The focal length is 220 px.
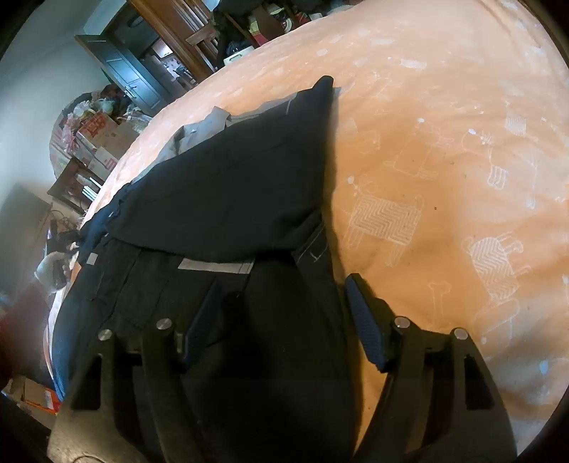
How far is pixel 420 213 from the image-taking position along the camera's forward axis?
0.10 meters

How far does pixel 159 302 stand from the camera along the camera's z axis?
147mm

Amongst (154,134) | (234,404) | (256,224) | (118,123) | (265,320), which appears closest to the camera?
(234,404)

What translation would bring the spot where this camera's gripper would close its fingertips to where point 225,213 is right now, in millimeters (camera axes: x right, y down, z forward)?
(-43, -42, 35)

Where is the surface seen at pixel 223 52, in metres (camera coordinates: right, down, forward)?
(-0.427, -1.285, 1.232)

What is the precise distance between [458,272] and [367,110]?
0.538ft

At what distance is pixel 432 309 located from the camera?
0.08 metres

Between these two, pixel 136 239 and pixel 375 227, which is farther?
pixel 136 239

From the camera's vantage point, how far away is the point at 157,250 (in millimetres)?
192

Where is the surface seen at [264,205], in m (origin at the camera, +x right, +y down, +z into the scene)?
(-0.011, -0.011, 0.150)

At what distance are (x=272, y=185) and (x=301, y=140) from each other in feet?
0.17

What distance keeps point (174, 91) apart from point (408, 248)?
3030mm

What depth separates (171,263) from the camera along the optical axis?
0.560 feet

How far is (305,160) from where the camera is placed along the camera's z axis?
158 millimetres

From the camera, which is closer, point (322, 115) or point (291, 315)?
point (291, 315)

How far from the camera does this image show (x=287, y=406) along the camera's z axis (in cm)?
6.8

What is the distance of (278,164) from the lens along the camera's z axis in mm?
171

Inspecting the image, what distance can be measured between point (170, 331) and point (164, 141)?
573 mm

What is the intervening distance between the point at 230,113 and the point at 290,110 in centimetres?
16.6

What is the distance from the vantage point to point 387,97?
6.77 inches

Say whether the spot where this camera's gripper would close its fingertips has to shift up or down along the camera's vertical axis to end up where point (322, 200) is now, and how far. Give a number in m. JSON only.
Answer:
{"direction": "up", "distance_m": 0.050}

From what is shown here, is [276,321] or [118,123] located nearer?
[276,321]

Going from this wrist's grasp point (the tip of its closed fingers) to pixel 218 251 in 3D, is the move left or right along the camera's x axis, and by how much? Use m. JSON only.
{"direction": "left", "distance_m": 0.043}

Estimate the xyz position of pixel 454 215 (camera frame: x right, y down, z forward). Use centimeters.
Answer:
(9.8, -0.3, 9.2)

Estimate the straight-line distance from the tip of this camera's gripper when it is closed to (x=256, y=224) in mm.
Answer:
40

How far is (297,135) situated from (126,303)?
233 millimetres

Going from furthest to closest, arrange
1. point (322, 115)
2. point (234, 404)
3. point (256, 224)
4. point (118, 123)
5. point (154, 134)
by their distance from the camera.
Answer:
point (118, 123) > point (154, 134) > point (322, 115) > point (256, 224) > point (234, 404)
